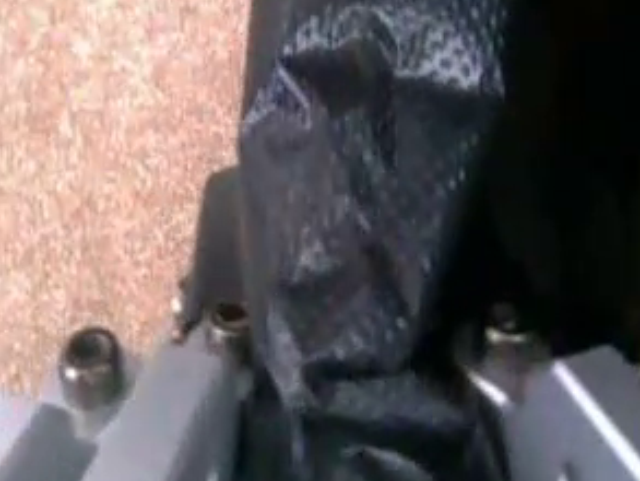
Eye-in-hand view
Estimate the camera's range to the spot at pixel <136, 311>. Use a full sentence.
From where the picture was taken, the spot at pixel <136, 311> is about 30.0 centimetres away.
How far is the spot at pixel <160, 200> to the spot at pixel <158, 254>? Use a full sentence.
The straight-line distance between the spot at pixel <160, 200> and the spot at pixel <158, 254> is 1.8 centimetres.
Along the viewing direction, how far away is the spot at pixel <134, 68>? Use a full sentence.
The camera sees the spot at pixel <134, 68> at a depth of 31.0 centimetres.
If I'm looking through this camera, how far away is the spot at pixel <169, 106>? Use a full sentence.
The spot at pixel <169, 106> has a depth from the camera of 31.0 centimetres.
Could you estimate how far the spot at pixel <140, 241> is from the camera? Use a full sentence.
The spot at pixel <140, 241> appears at a camera distance of 30.3 centimetres.
